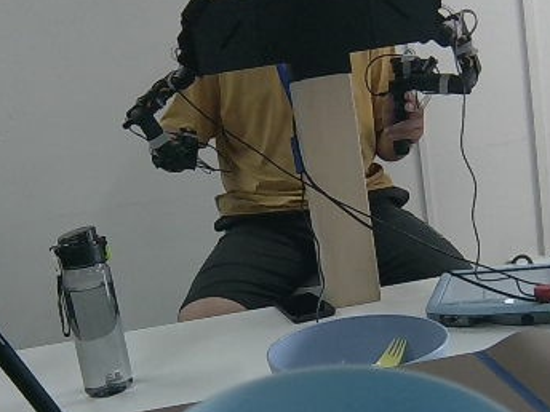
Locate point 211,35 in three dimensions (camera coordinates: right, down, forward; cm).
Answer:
(-10.1, -27.3, 123.2)

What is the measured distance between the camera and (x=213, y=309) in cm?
140.1

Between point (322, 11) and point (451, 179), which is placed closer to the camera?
point (322, 11)

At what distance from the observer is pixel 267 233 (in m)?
1.627

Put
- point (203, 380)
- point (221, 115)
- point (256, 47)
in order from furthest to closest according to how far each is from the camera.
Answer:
point (221, 115), point (256, 47), point (203, 380)

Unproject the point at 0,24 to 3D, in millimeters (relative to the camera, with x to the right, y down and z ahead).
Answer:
(-854, -562, 2401)

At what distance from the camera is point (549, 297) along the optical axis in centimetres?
103.8

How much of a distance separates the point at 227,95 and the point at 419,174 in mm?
1088

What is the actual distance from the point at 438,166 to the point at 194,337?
5.252 ft

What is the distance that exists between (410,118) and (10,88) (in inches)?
57.40

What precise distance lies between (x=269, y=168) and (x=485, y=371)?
111.9cm

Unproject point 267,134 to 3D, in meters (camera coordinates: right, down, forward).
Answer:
(-0.016, -0.160, 1.705)

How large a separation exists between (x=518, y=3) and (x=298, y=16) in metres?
1.633

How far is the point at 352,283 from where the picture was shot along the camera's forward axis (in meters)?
1.291

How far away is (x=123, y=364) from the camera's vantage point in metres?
1.042

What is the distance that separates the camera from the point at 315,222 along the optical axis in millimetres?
1287

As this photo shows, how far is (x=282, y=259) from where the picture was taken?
5.097 feet

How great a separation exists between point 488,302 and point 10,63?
185.6 centimetres

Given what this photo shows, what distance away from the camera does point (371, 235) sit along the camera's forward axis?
1284mm

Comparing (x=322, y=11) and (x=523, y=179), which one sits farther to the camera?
(x=523, y=179)

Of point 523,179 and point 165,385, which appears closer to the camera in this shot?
point 165,385

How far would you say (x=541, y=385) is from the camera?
593mm

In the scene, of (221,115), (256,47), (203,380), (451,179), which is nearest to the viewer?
(203,380)
